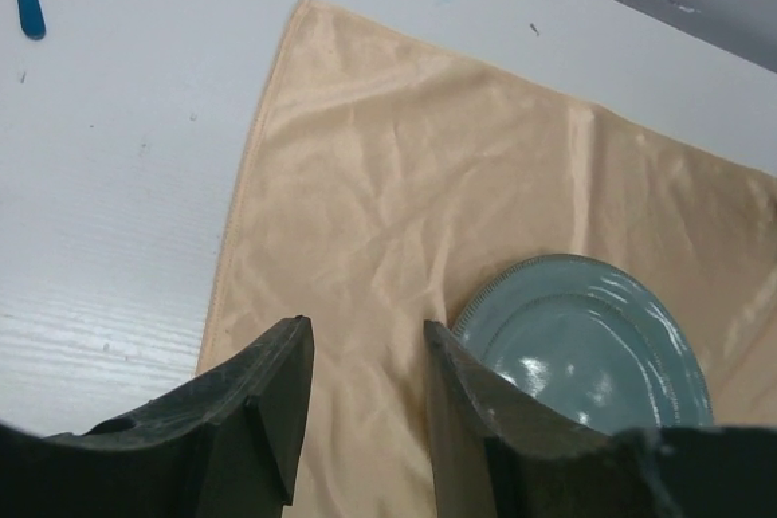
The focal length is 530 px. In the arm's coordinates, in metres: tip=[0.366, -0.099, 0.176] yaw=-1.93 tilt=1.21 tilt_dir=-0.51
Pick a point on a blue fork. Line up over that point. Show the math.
Blue fork: at (32, 23)
Going straight down, the gripper lands at: (271, 374)
Gap right in the picture ≈ -0.148 m
Gap up in the picture ≈ 0.190 m
Picture right, in the arm's axes = (cos(yaw), sin(yaw)) = (cos(-1.93), sin(-1.93)) = (-0.352, -0.936)
Picture up, in the arm's axes = (-sin(yaw), cos(yaw)) = (0.936, -0.352)
Move = gap right × picture right + gap up × picture up = -0.148 × (-0.352, -0.936) + 0.190 × (0.936, -0.352) = (0.230, 0.072) m
Goal = tip + move = (0.366, -0.099) + (0.230, 0.072) = (0.596, -0.027) m
Length of the move = √(0.230² + 0.072²) = 0.241 m
Lined up before moving (within 0.02 m)? 0.241 ≥ 0.02, so no
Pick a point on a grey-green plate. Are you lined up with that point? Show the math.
Grey-green plate: at (564, 325)
Going straight down, the gripper lands at: (271, 374)
Gap right in the picture ≈ 0.196 m
Gap up in the picture ≈ 0.039 m
Picture right, in the arm's axes = (cos(yaw), sin(yaw)) = (cos(-1.93), sin(-1.93)) = (-0.352, -0.936)
Picture up, in the arm's axes = (-sin(yaw), cos(yaw)) = (0.936, -0.352)
Move = gap right × picture right + gap up × picture up = 0.196 × (-0.352, -0.936) + 0.039 × (0.936, -0.352) = (-0.032, -0.197) m
Goal = tip + move = (0.366, -0.099) + (-0.032, -0.197) = (0.334, -0.296) m
Length of the move = √((-0.032)² + (-0.197)²) = 0.200 m
Lined up (within 0.02 m)? 0.200 ≥ 0.02, so no
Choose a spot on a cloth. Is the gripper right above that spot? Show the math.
Cloth: at (408, 169)
Going straight down, the gripper lands at: (271, 374)
Gap right in the picture ≈ 0.084 m
Gap up in the picture ≈ 0.141 m
Picture right, in the arm's axes = (cos(yaw), sin(yaw)) = (cos(-1.93), sin(-1.93)) = (-0.352, -0.936)
Picture up, in the arm's axes = (-sin(yaw), cos(yaw)) = (0.936, -0.352)
Move = gap right × picture right + gap up × picture up = 0.084 × (-0.352, -0.936) + 0.141 × (0.936, -0.352) = (0.102, -0.128) m
Goal = tip + move = (0.366, -0.099) + (0.102, -0.128) = (0.468, -0.227) m
Length of the move = √(0.102² + (-0.128)²) = 0.164 m
Lined up (within 0.02 m)? 0.164 ≥ 0.02, so no
